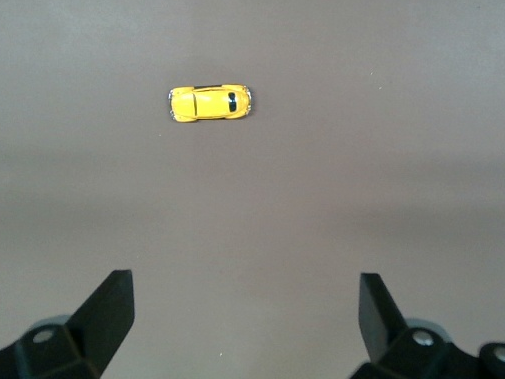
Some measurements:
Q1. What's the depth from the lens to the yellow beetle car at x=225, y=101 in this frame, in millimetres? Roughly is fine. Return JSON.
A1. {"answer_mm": 510}

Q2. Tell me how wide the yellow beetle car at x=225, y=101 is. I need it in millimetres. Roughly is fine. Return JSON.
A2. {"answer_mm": 43}

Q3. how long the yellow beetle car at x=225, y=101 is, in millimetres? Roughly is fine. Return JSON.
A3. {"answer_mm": 109}

